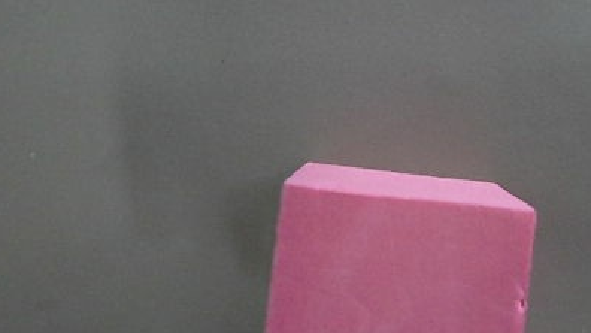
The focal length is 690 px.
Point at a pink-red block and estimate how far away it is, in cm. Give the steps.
Location: (394, 305)
Opposite edges: (268, 297), (524, 325)
Size in the image = sqrt((524 - 268)^2 + (325 - 297)^2) = 258 px
Physical size ≈ 6.2 cm
Distance = focal length * physical size / size in the image = 690 * 6.2 / 258 = 16.6 cm
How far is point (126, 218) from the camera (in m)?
0.224
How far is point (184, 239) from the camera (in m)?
0.224
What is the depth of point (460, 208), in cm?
16.7
